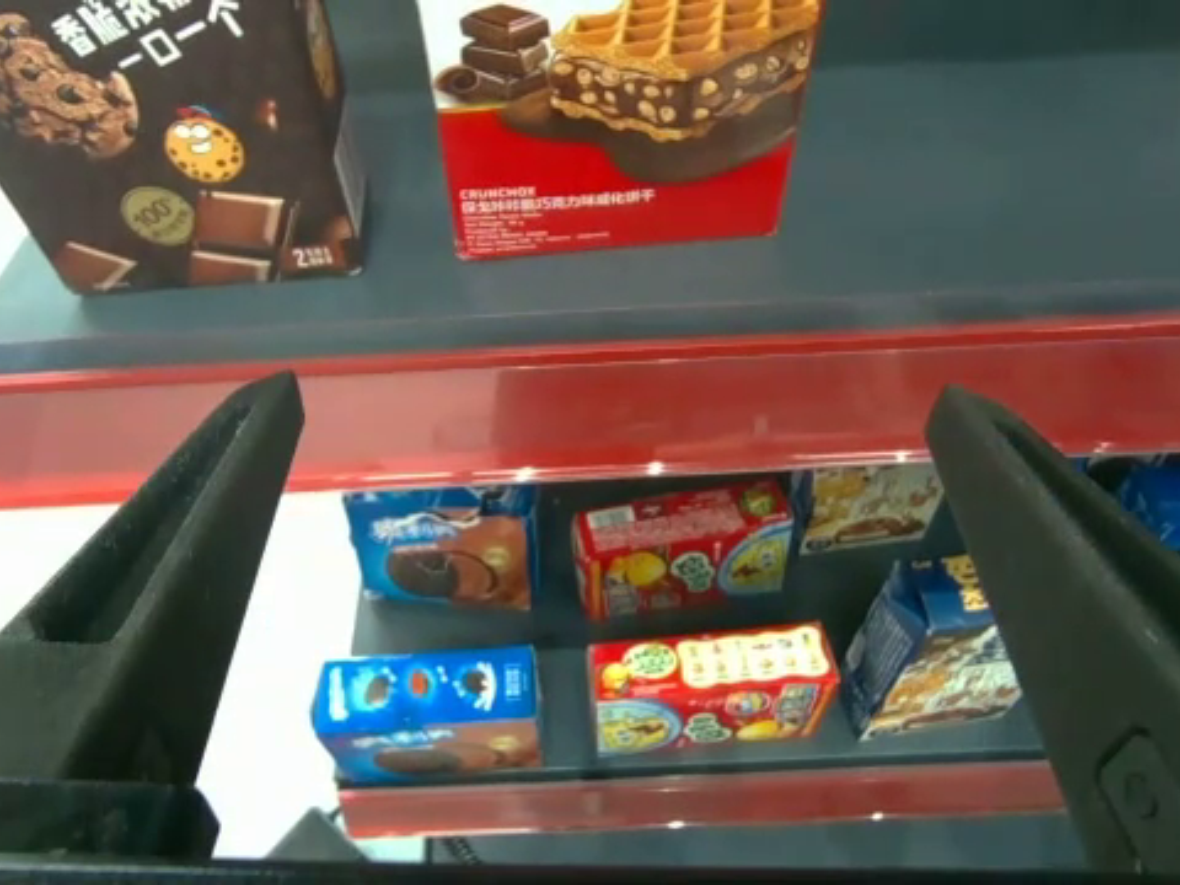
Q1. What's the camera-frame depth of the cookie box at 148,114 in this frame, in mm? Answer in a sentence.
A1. From the lens, the cookie box at 148,114 is about 199 mm away.

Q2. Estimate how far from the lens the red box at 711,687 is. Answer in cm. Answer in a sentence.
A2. The red box at 711,687 lies at roughly 47.6 cm from the camera.

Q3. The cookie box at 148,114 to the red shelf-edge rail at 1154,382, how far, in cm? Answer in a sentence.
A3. The Euclidean distance from the cookie box at 148,114 to the red shelf-edge rail at 1154,382 measures 28.3 cm.

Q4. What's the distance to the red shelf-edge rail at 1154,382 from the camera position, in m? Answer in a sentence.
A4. In camera coordinates, the red shelf-edge rail at 1154,382 has a depth of 0.232 m.

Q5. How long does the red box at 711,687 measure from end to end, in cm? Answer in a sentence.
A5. From one end to the other, the red box at 711,687 is roughly 14.5 cm.

